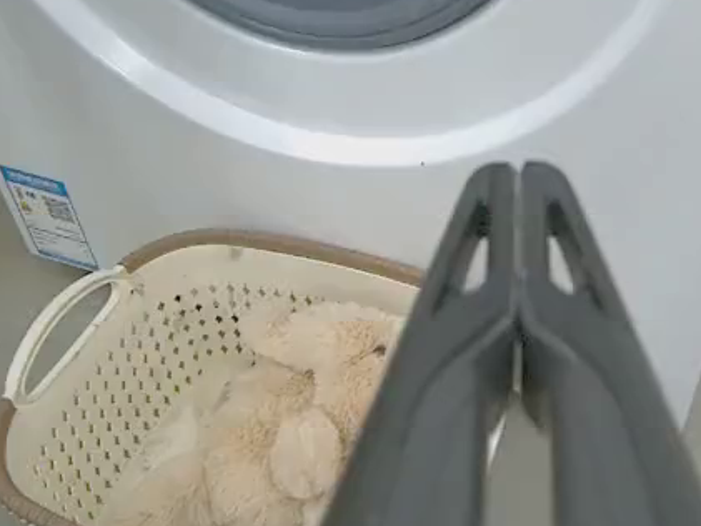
What distance is the surface at x=109, y=453 from the camera at?
[A] 26.0 in
[B] 48.3 in
A

what depth is the surface at x=625, y=227 at
[A] 19.9 in
[B] 12.6 in
A

distance from camera to the surface at x=433, y=80?
[A] 12.0 in
[B] 20.2 in
B

depth from camera for the surface at x=443, y=109
[A] 4.9 in
[B] 20.6 in
[C] 2.4 in
[D] 10.1 in
B

How far from the camera would you say the surface at x=152, y=308 is?
[A] 38.3 in
[B] 26.4 in
B

Distance to the surface at x=188, y=416 exceeds distance to the surface at x=517, y=54 by how much?
[A] 9.8 in
[B] 6.2 in
[C] 15.5 in
[D] 24.5 in
A

